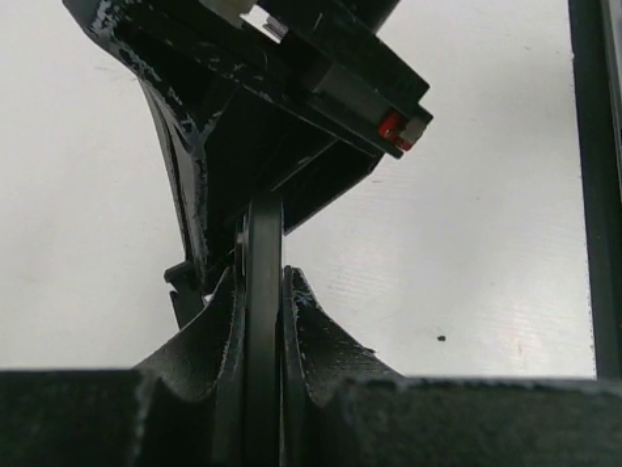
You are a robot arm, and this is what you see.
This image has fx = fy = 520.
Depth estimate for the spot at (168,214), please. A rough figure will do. Looks like 43 centimeters.
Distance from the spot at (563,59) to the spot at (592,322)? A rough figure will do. About 25 centimeters.
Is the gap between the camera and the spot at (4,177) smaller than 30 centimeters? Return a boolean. false
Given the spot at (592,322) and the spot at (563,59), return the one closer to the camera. The spot at (592,322) is in front.
